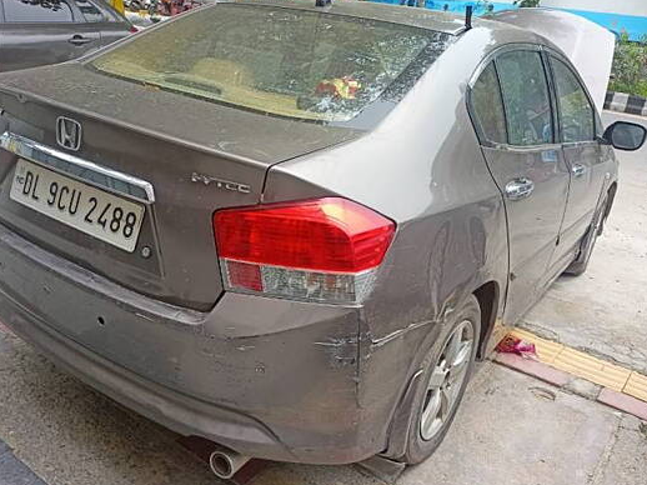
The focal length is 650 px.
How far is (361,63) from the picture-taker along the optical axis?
2215 millimetres

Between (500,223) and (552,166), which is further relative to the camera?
(552,166)

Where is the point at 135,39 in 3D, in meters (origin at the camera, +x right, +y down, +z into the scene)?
(-0.78, -0.84, 2.65)

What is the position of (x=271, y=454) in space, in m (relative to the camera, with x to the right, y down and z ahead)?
(-0.14, 0.57, 1.74)

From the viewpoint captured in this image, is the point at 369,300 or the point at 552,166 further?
the point at 552,166

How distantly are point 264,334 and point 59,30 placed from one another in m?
5.27

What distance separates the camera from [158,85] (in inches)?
83.6

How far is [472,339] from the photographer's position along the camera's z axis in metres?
2.44

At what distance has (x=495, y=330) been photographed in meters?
2.70

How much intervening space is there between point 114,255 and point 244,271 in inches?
16.9

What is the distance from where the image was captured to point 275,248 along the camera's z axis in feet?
5.15

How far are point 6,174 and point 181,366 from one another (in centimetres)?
93

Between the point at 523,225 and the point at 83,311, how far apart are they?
1630 millimetres

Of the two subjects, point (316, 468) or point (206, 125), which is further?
point (316, 468)

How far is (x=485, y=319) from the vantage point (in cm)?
256

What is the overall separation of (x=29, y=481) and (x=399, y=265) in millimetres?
1319

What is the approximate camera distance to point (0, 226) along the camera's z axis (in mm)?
2078

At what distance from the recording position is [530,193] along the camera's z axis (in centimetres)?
251

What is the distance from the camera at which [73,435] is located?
7.16ft

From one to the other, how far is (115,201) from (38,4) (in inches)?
191

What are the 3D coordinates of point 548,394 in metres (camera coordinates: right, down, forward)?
(1.01, 0.68, 2.96)

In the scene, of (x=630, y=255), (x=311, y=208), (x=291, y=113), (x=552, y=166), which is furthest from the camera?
(x=630, y=255)

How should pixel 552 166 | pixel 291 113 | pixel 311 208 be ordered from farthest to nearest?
pixel 552 166 > pixel 291 113 > pixel 311 208
